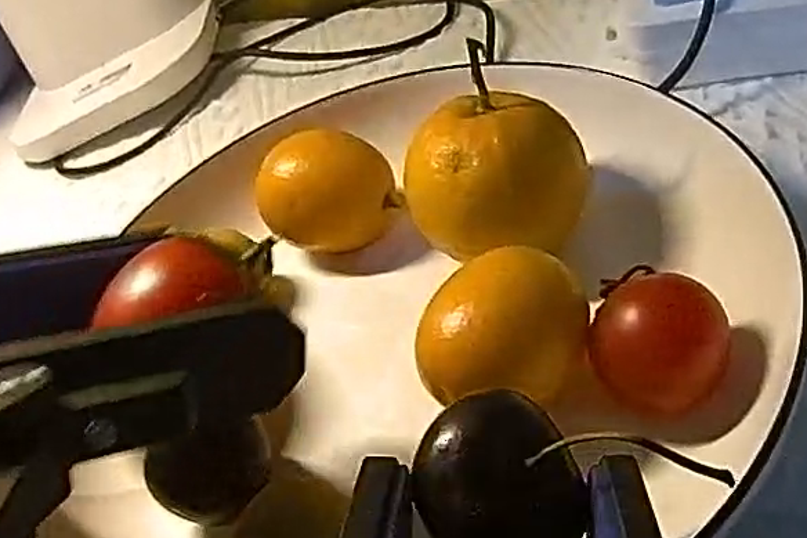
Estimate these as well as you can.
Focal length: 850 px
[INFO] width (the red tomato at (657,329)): 1.0 inches
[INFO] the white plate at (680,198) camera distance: 7.8 inches
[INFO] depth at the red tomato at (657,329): 6.1 inches
